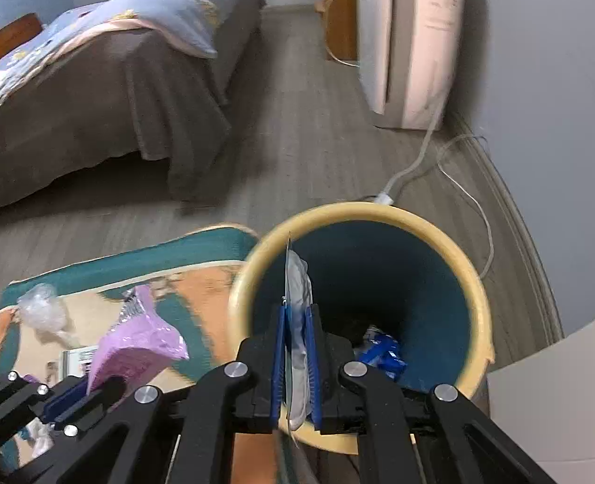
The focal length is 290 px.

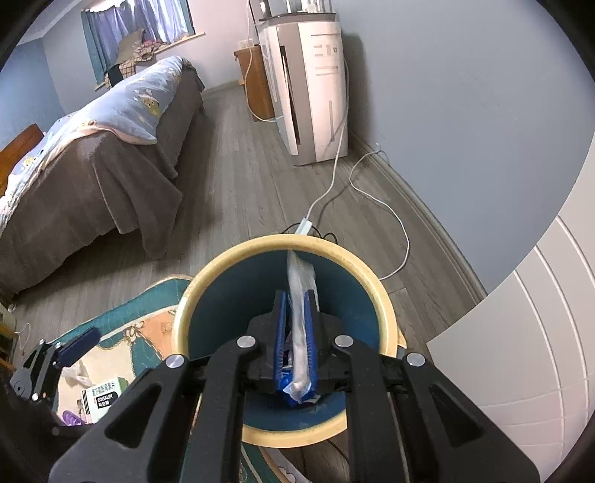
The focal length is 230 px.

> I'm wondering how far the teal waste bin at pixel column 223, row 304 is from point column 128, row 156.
56.3 cm
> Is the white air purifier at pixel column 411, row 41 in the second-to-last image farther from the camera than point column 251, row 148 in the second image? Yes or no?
no
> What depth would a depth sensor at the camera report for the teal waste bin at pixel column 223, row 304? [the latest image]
30.6 cm
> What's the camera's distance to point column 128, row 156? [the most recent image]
50.9 cm
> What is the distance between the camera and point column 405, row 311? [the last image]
46.8 cm
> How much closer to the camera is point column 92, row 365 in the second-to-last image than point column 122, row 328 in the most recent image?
14.8 cm
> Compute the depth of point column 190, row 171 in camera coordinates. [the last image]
100.9 cm
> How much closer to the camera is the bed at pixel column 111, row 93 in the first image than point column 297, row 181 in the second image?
30.6 cm
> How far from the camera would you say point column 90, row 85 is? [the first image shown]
49.0 cm
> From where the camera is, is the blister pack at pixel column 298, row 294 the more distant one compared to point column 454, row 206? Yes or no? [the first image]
no
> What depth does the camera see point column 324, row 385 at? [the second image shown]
6.4 cm
